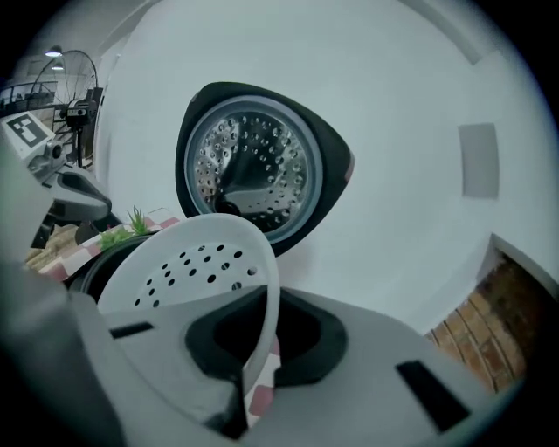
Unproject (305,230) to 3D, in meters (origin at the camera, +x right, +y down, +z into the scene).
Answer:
(0.046, 0.012, 0.192)

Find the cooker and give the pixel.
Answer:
(93, 266)

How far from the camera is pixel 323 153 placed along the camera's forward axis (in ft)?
0.453

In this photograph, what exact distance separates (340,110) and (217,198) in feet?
1.160

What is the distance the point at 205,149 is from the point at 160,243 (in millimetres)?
161

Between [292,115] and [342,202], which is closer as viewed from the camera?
[292,115]

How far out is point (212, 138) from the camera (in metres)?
0.172

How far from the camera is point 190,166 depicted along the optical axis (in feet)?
0.660

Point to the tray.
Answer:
(192, 263)

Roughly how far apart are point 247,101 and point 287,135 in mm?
70

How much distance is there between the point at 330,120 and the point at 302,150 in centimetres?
22.4

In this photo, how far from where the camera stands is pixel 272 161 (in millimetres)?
170

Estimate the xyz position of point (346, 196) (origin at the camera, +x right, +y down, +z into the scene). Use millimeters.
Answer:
(191, -69, 323)

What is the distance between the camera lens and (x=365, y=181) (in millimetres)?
296

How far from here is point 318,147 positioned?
0.138 m

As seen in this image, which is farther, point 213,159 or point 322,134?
point 213,159

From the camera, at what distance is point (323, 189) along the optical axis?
15.9 centimetres

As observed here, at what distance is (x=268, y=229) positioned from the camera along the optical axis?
0.730 feet

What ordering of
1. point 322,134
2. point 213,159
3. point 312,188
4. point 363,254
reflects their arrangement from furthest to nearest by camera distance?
point 363,254 → point 213,159 → point 312,188 → point 322,134
